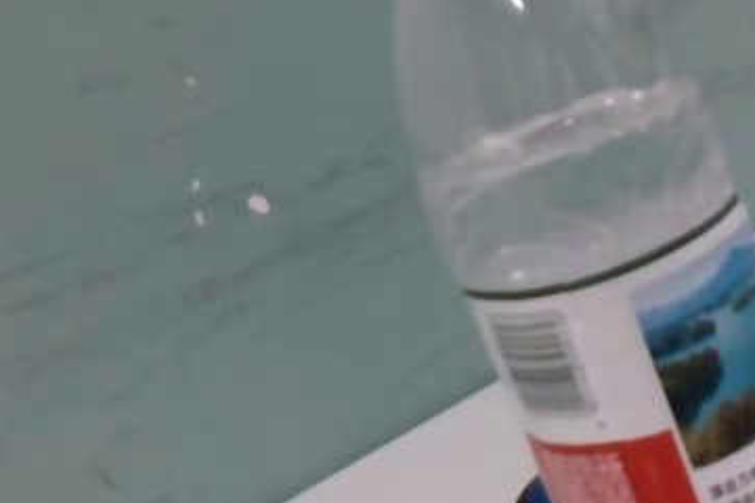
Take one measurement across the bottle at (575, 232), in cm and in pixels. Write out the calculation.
Physical size ≈ 6.1 cm
Edge pixels: (457, 279), (729, 172)
Size in the image = √((729 - 457)² + (279 - 172)²) = 292 px
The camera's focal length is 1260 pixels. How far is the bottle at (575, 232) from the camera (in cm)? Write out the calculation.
Distance from the camera = focal length × physical size / size in the image = 1260 × 6.1 / 292 = 26.3 cm
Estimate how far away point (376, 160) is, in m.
0.56
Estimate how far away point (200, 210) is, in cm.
52.9
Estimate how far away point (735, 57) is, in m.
0.64
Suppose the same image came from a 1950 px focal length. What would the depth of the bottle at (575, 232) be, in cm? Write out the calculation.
Distance from the camera = focal length × physical size / size in the image = 1950 × 6.1 / 292 = 40.7 cm
